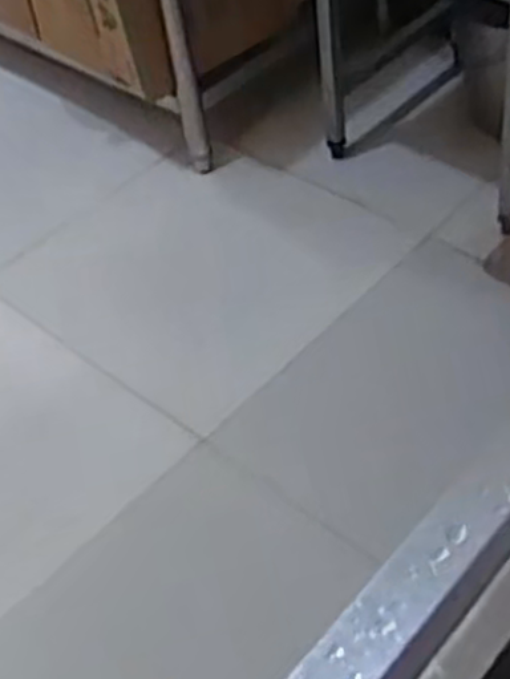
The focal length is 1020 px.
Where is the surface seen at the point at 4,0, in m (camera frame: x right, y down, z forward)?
(-0.522, -0.704, 2.077)

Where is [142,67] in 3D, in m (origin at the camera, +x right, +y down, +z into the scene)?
(-0.207, -0.501, 1.844)

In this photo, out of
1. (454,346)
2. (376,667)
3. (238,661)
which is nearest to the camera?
(376,667)

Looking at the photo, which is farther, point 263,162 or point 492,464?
point 263,162

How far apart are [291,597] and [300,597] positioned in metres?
0.013

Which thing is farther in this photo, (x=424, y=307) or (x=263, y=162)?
(x=263, y=162)

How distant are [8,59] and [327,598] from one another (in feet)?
4.704

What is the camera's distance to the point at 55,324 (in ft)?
6.281

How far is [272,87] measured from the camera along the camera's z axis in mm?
1982

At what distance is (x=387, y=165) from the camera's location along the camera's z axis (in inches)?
79.32

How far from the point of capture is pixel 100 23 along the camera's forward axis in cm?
182.1

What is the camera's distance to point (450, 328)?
163.8cm

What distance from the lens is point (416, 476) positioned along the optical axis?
1475 mm

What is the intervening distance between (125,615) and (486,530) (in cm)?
90.2

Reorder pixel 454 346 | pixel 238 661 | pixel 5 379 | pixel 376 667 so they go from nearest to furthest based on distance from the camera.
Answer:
pixel 376 667 → pixel 238 661 → pixel 454 346 → pixel 5 379

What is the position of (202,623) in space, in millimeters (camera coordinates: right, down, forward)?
(-67, 366, 1369)

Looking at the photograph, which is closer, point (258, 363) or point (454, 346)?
point (454, 346)

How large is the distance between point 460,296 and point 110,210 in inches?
27.98

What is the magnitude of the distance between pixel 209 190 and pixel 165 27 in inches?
13.11

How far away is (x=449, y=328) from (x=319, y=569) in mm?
455

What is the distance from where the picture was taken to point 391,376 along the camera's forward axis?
1.583 meters

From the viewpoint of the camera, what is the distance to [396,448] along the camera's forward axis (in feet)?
4.931

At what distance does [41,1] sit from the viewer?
6.539 feet
